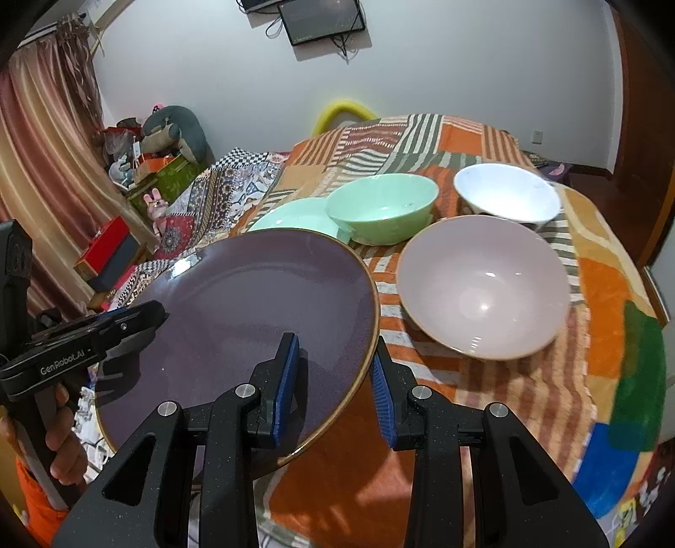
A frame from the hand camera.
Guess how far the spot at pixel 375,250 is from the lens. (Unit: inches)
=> 12.0 inches
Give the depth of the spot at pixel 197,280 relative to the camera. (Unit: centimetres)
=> 18.6 centimetres
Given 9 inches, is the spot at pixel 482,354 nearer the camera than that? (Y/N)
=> Y
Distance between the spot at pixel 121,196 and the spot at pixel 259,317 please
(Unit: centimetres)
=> 179.5 centimetres
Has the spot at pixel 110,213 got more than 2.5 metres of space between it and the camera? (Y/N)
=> N
